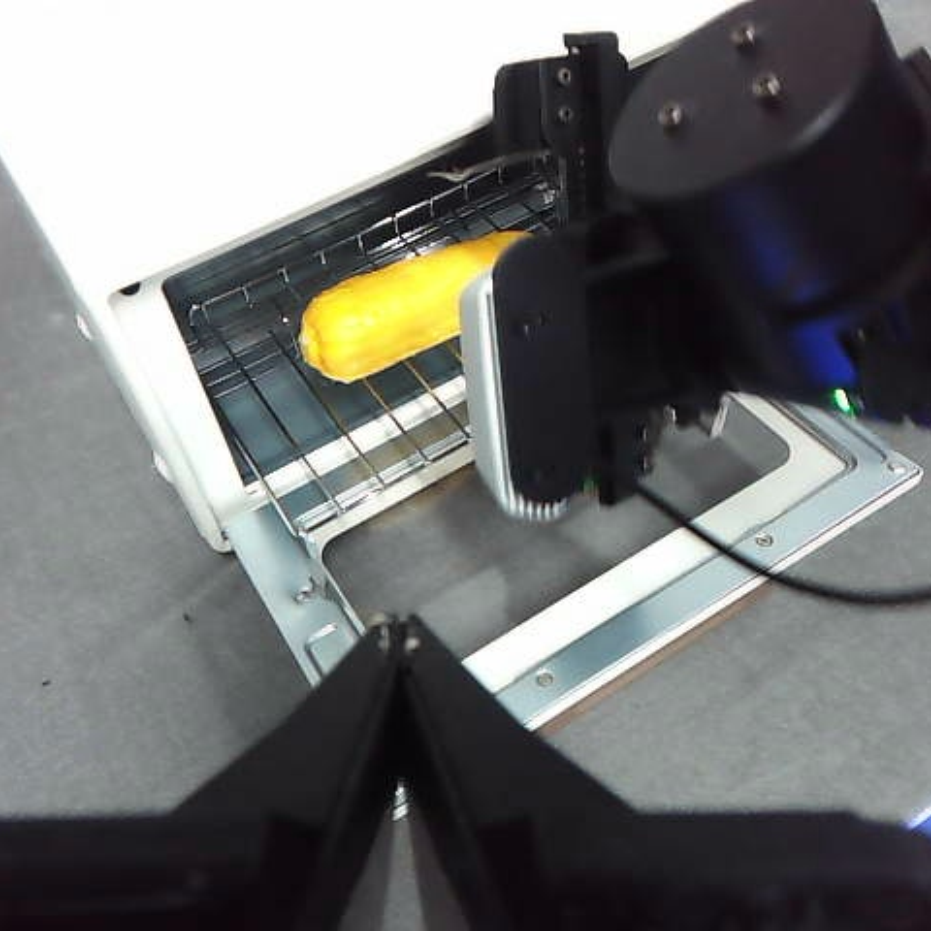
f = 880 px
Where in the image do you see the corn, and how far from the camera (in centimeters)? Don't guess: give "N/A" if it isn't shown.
394,321, 38 cm
